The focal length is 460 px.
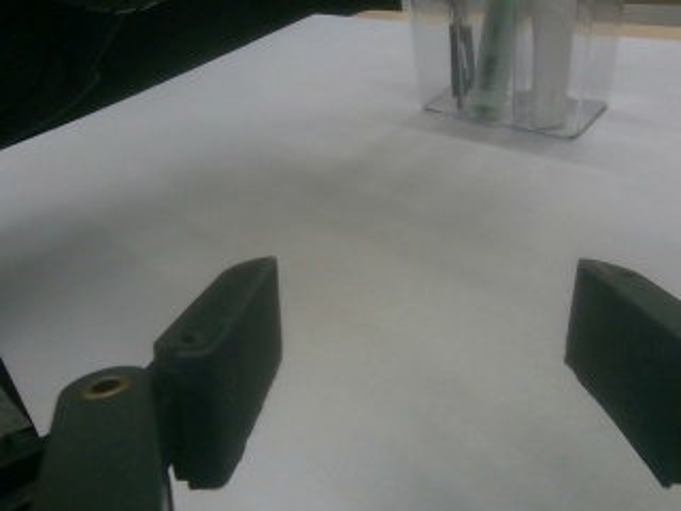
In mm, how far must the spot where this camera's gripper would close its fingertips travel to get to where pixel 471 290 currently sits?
110

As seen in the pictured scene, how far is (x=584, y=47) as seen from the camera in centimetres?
24.7

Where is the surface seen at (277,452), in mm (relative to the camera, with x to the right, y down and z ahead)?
(-23, 74, 176)

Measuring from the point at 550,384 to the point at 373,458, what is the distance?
0.235 feet

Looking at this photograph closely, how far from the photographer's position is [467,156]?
30.0 centimetres

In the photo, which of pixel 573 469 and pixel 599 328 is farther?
pixel 573 469

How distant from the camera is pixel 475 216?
252 millimetres

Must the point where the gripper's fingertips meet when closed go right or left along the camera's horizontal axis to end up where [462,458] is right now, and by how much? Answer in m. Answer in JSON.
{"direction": "right", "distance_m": 0.023}

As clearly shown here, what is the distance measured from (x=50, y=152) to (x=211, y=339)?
18.80 inches

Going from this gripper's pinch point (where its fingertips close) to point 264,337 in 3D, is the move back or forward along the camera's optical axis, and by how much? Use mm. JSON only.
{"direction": "back", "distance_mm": 21}

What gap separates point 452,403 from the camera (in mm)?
173

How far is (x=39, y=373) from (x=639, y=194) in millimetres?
320

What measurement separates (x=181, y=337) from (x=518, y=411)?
0.444 ft

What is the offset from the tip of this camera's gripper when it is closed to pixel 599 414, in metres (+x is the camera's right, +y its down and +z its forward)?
(0.072, 0.050, 0.044)

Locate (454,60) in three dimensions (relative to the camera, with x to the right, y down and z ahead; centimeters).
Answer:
(7.9, -13.5, 31.3)

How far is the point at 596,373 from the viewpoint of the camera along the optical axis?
0.292 ft

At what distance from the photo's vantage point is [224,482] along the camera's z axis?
7.4 cm

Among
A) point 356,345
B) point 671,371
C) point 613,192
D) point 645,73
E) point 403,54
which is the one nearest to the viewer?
point 671,371

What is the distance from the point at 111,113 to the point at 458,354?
0.466 meters

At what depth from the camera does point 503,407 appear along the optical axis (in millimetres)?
166

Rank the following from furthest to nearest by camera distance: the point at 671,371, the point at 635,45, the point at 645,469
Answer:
1. the point at 635,45
2. the point at 645,469
3. the point at 671,371

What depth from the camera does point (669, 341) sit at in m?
0.068

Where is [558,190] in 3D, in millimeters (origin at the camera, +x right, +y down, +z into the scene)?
(124, -37, 252)

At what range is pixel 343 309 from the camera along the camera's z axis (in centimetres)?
22.3

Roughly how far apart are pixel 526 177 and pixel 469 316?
0.112 metres

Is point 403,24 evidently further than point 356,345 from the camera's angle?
Yes

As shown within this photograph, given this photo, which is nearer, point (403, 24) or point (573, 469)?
point (573, 469)
